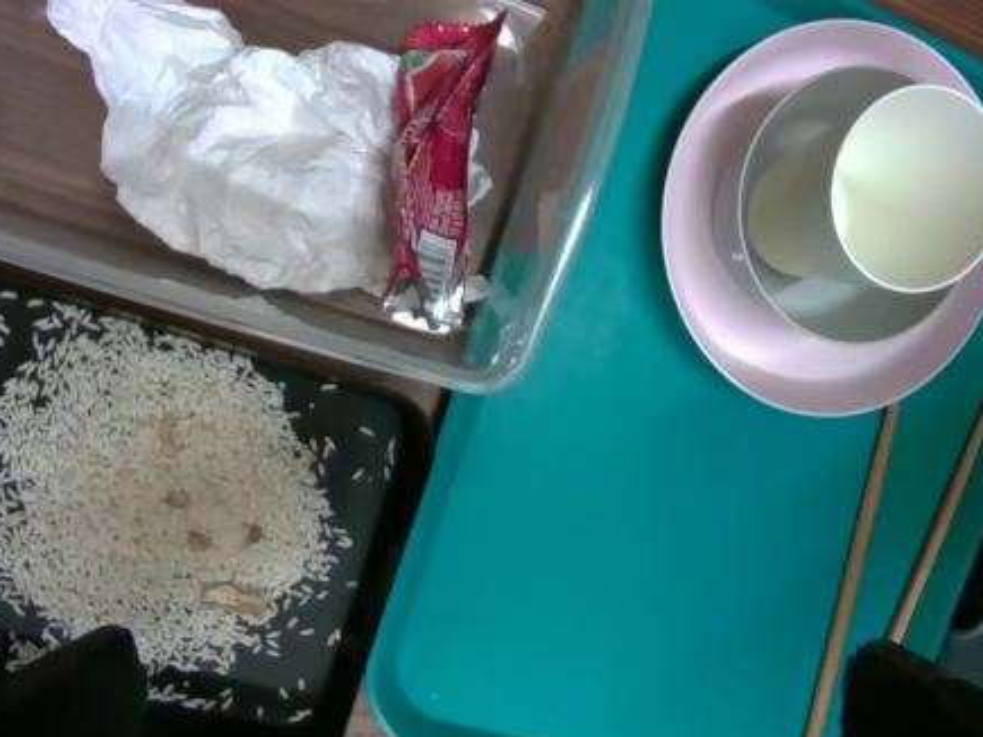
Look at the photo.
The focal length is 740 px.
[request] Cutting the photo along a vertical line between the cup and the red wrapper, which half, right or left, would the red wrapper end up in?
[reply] left
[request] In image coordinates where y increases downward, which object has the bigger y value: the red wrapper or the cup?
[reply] the cup
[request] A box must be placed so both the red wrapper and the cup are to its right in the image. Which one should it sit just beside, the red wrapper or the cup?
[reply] the red wrapper
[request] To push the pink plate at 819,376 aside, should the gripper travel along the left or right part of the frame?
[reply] right
